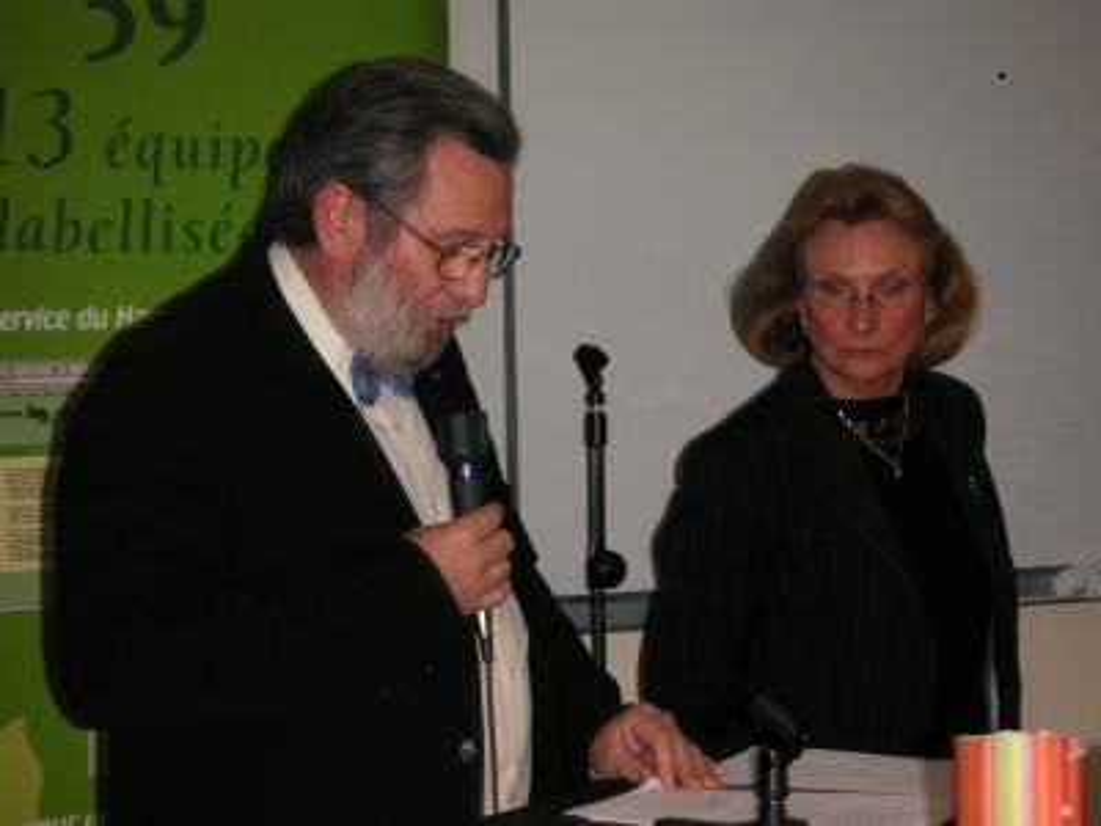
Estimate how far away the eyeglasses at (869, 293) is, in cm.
388.5
